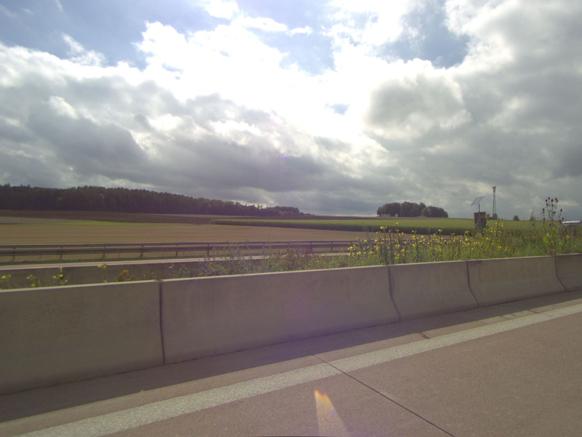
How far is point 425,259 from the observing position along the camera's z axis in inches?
286

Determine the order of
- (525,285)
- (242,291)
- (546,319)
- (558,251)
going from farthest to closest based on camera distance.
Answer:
(558,251) > (525,285) > (546,319) > (242,291)

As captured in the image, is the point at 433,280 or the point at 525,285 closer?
the point at 433,280

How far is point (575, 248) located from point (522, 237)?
1.26 meters

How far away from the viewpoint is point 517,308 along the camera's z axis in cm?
623

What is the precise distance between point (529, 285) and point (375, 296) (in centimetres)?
449

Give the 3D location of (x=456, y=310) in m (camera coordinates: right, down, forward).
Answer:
(2.85, 1.51, 6.12)

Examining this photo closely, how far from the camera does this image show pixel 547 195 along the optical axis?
8.92 meters

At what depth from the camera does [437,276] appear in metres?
6.37

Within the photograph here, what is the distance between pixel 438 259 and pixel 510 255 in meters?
2.40

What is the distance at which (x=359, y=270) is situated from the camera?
215 inches

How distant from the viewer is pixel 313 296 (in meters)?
4.97

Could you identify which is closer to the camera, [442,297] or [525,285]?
[442,297]

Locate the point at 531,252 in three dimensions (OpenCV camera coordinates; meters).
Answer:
(5.63, 0.77, 8.28)

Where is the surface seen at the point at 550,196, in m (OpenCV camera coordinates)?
(6.42, -0.52, 8.76)

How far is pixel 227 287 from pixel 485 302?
16.6ft

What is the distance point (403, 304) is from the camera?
5.67 meters

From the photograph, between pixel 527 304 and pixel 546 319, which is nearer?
pixel 546 319

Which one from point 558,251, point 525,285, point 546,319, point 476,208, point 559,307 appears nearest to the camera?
point 546,319

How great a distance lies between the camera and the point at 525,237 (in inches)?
388

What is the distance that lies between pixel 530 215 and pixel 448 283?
5.72m

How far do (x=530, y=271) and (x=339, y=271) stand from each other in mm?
5476

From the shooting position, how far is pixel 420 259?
7.57 m
